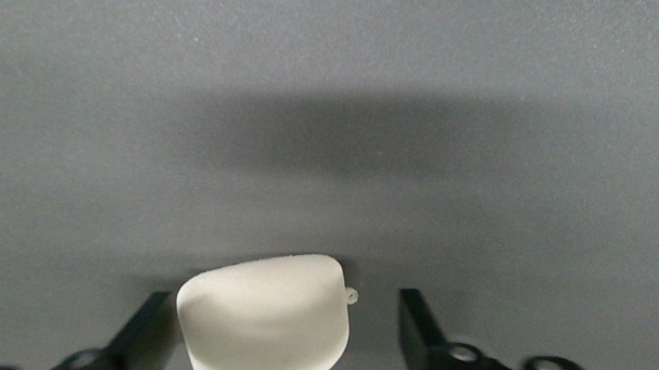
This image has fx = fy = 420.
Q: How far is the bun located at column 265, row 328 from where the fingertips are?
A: Around 2.3 centimeters to the bun located at column 265, row 328.
